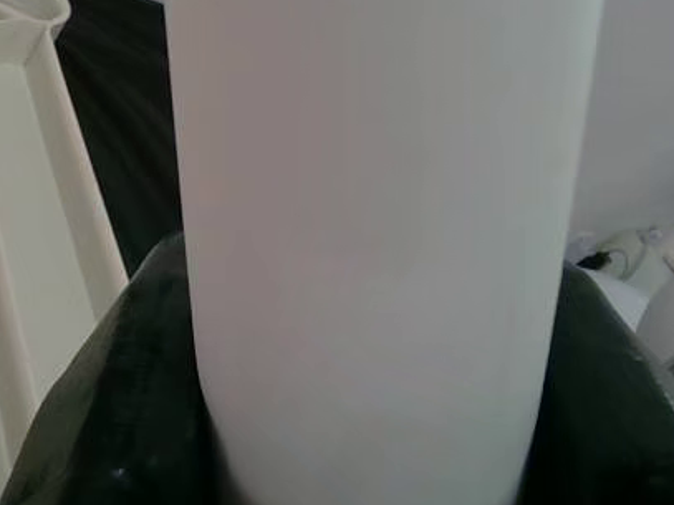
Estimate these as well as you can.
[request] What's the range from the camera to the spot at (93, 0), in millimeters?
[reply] Roughly 464 mm from the viewpoint.
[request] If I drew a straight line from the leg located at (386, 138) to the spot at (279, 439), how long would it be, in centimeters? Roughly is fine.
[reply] I get 3 cm.
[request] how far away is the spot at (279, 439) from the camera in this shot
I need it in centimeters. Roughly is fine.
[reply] Depth: 6 cm.
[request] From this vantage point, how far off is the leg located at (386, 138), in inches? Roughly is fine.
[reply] Maybe 2 in.
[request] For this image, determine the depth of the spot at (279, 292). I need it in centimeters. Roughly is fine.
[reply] Its depth is about 5 cm.
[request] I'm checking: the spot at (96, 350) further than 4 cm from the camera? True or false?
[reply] True
